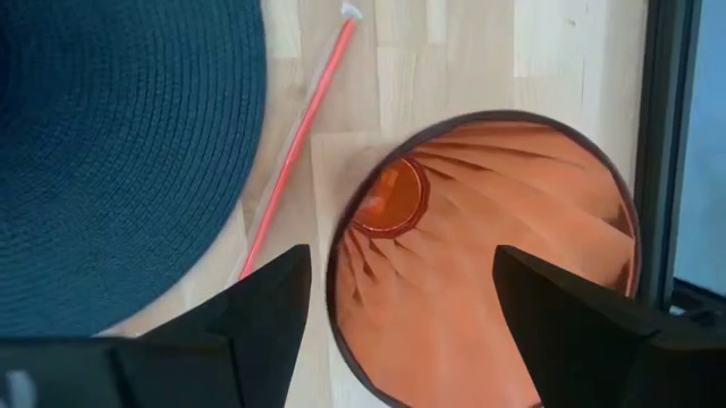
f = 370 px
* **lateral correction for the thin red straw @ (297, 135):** left
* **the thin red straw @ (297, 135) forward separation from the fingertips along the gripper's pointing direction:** 15cm
